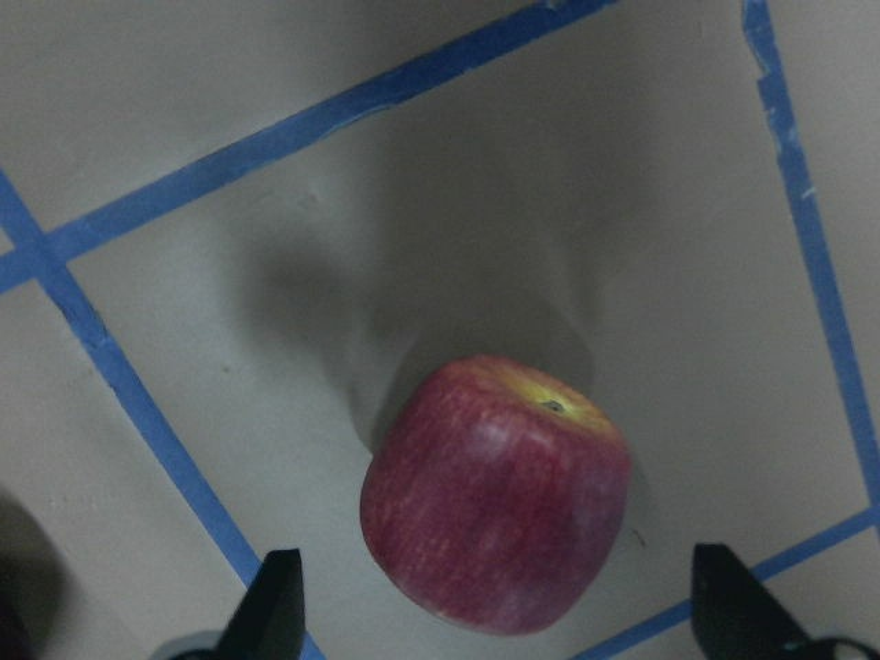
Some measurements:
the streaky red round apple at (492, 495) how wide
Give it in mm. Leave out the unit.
74
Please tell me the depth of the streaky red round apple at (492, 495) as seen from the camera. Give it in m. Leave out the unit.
0.172
